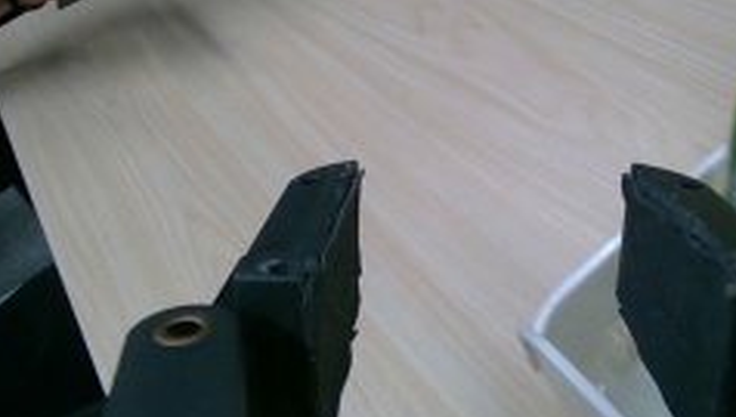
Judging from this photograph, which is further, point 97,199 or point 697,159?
point 97,199

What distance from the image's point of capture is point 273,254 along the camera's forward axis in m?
0.08

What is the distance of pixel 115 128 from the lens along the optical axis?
0.43 metres

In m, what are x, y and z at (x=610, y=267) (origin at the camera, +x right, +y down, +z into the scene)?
(0.073, 0.018, 0.197)

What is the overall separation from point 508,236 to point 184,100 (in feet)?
0.79

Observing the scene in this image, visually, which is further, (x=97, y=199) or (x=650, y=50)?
(x=97, y=199)

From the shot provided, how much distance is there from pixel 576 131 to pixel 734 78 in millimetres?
74

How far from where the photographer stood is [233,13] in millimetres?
476

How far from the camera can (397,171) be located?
324 millimetres

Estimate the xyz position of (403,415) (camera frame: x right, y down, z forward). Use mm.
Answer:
(13, 74, 246)

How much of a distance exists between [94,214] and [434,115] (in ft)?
0.64

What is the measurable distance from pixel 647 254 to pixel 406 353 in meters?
0.18

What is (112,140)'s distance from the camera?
424 millimetres

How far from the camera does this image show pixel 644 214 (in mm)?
90

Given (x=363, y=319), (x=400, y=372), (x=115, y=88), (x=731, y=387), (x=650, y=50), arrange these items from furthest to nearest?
1. (x=115, y=88)
2. (x=650, y=50)
3. (x=363, y=319)
4. (x=400, y=372)
5. (x=731, y=387)

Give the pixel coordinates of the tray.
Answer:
(576, 356)

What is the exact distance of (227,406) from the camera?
0.06m

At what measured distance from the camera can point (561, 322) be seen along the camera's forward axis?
19.3 centimetres
